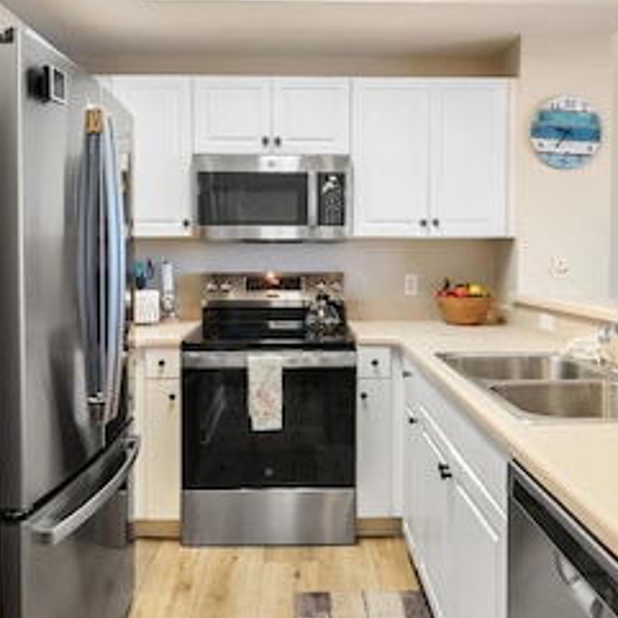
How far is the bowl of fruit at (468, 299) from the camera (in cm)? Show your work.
Edge pixels: (436, 303), (494, 303)
Real size ~ 29.0 cm
Size in pixels = 494 - 436 = 58 px
Focal length ~ 630 px
Distance = focal length * real size / size in pixels = 630 * 29.0 / 58 = 315.0 cm
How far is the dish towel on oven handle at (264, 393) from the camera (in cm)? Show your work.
Edge pixels: (265, 355), (264, 432)
Real size ~ 33.0 cm
Size in pixels = sqrt((265 - 264)**2 + (432 - 355)**2) = 77 px
Distance = focal length * real size / size in pixels = 630 * 33.0 / 77 = 270.0 cm
